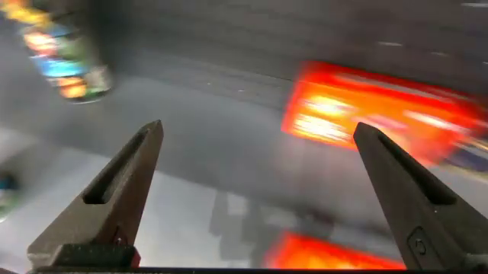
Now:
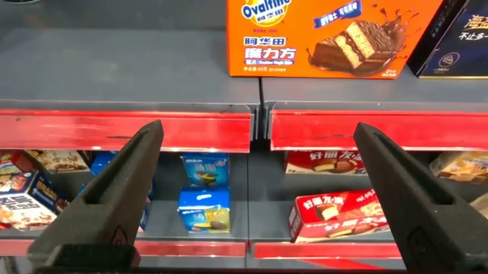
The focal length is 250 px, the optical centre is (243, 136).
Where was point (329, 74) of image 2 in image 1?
out of view
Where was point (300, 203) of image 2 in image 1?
out of view
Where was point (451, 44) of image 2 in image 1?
out of view
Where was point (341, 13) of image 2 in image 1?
out of view
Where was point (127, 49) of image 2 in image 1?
[163, 218]
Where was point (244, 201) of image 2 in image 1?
out of view
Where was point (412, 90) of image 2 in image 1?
out of view
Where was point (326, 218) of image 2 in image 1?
out of view
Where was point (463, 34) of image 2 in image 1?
out of view
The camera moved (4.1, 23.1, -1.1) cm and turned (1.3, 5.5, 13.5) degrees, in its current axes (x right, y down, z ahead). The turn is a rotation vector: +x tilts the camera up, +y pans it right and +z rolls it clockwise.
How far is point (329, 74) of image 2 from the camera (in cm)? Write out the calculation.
In image 1: out of view, so can't triangulate
Depth ≈ 25.4 cm
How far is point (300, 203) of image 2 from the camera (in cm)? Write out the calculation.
In image 1: out of view, so can't triangulate
Depth ≈ 48.8 cm
